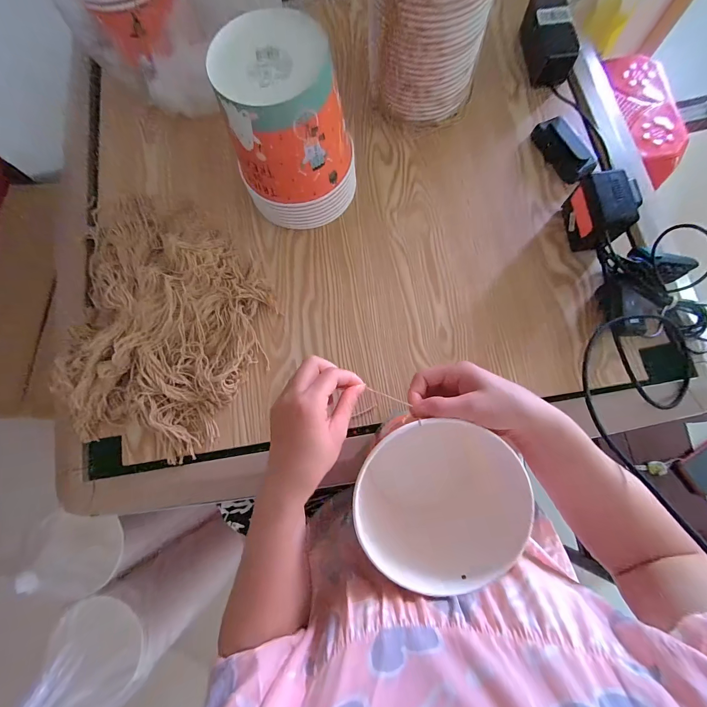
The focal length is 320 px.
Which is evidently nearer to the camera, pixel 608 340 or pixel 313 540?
pixel 608 340

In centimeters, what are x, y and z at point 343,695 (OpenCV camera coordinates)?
(-0.7, 24.5, 23.3)

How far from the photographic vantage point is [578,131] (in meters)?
0.50

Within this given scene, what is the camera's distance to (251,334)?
460mm

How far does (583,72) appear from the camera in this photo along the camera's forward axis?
56.3cm

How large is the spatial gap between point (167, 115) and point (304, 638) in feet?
2.51

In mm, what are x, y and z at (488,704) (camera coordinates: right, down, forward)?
(85, 222, 205)

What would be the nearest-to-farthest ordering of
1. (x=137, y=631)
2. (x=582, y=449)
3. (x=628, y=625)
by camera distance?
(x=628, y=625)
(x=582, y=449)
(x=137, y=631)

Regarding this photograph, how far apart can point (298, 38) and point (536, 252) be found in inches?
15.83

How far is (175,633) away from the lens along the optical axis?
63.0cm

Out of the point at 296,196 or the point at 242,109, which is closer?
the point at 242,109

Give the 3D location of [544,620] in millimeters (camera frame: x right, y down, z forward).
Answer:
(144, 201, 244)

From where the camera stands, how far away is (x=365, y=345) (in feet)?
1.51

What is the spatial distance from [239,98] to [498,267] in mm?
384

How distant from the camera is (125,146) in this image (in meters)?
0.55

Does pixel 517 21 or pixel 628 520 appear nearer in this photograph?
pixel 628 520

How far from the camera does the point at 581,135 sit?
1.640 ft

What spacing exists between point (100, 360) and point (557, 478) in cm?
54.7

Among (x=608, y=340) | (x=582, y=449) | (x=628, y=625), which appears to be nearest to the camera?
(x=628, y=625)

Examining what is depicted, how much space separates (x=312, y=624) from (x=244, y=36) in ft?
2.01

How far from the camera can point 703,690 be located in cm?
18.2

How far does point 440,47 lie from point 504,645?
64.4 centimetres

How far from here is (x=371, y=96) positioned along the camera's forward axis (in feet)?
1.79
